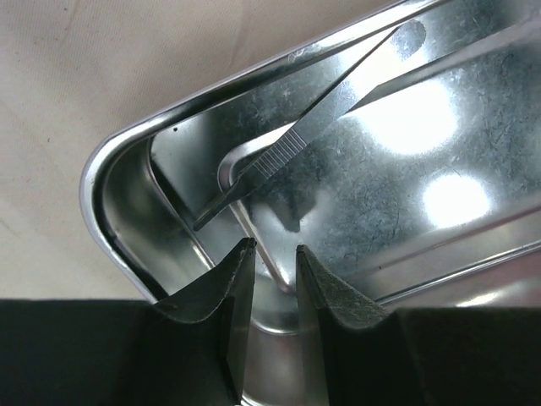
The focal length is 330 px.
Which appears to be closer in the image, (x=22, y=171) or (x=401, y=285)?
(x=22, y=171)

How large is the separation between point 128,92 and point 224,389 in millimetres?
108

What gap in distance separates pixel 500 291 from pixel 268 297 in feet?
0.44

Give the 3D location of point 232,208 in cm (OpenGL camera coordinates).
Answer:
(-2.0, -0.1, -15.4)

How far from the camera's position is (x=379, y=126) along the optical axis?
140 millimetres

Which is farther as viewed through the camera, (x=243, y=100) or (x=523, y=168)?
(x=523, y=168)

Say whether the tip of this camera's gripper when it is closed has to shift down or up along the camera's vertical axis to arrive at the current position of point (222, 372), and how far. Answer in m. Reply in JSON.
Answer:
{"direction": "down", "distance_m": 0.023}

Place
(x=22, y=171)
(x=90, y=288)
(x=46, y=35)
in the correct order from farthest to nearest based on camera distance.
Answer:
(x=90, y=288) → (x=22, y=171) → (x=46, y=35)

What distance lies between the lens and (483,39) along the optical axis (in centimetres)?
12.6

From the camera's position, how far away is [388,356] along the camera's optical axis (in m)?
0.04

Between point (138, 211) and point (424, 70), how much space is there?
12.6 cm

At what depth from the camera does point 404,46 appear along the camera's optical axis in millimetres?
123

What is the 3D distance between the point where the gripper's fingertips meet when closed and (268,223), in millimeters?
15

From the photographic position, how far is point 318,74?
0.419 ft

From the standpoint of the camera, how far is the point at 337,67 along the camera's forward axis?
0.13 metres

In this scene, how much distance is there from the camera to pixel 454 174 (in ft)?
0.51

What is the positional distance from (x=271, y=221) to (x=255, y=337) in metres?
0.07

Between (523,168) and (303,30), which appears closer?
(303,30)

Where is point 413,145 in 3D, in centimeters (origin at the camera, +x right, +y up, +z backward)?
(6.1, 2.7, -14.6)

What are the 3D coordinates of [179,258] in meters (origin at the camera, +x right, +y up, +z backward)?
(-0.044, -0.024, -0.150)

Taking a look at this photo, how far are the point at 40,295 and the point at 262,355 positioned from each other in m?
0.12

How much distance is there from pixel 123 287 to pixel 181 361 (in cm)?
13.8

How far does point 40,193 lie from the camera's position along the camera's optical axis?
0.14m

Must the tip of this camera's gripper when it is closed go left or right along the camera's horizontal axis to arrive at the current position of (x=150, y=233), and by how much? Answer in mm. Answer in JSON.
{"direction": "left", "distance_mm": 50}

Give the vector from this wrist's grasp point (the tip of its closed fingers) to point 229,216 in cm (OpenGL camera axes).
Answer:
(-2.1, 1.3, -0.7)

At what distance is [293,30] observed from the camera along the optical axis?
0.12 m

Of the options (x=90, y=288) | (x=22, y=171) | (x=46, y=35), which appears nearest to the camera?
(x=46, y=35)
